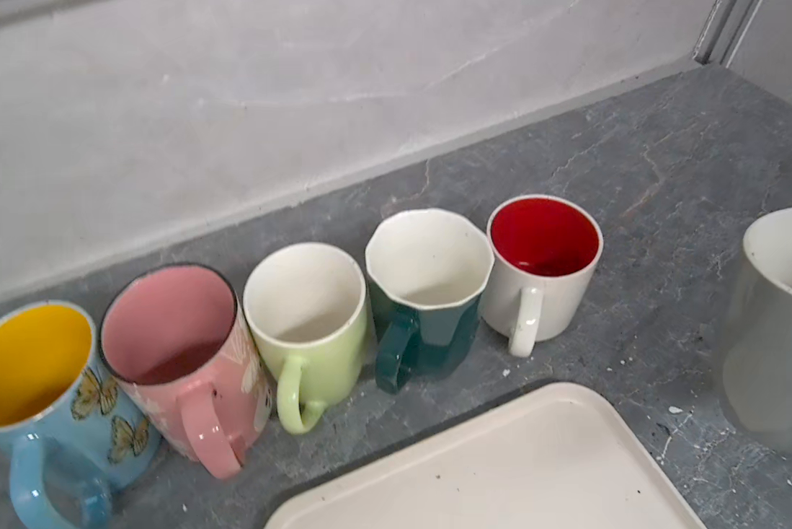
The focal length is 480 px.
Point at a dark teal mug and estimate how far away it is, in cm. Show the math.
Location: (427, 252)
Opposite edges: (372, 304), (480, 294)
Size in the image = sqrt((480 - 372)^2 + (304 - 294)^2) = 108 px
Physical size: about 7.4 cm
Depth = focal length * physical size / size in the image = 480 * 7.4 / 108 = 32.9 cm
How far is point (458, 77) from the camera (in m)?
0.549
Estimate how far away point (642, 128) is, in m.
0.563
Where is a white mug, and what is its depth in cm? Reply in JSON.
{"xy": [543, 234], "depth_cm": 40.2}
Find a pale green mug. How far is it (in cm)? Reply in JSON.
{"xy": [307, 288], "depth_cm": 35.9}
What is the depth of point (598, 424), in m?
0.356
